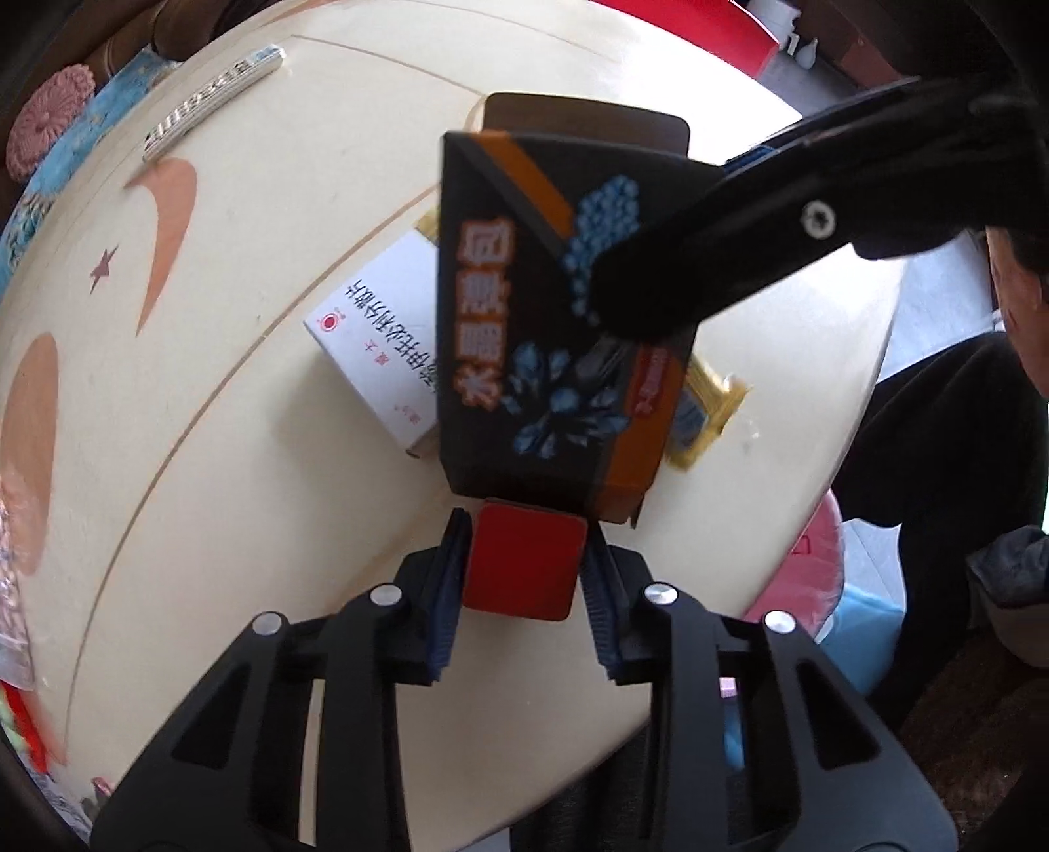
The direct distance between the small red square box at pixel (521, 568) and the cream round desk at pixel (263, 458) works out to 107 millimetres.
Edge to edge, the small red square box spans 28 millimetres.
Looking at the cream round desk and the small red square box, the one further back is the cream round desk.
